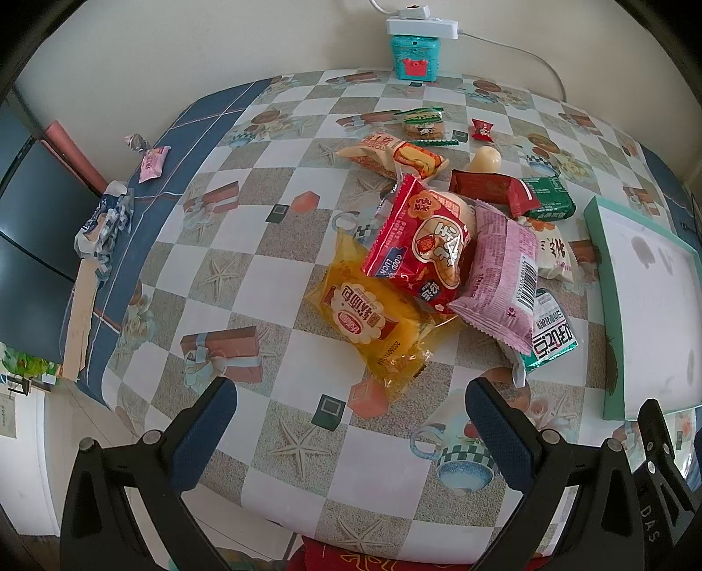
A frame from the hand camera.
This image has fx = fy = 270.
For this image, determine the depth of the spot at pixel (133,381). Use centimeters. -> 22.8 cm
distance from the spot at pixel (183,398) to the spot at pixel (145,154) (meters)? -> 0.476 m
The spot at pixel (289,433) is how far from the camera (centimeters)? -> 18.9 cm
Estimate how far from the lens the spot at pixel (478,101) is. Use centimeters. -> 30.1 cm
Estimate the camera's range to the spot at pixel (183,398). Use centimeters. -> 21.3 cm
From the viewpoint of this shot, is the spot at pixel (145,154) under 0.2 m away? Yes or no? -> no
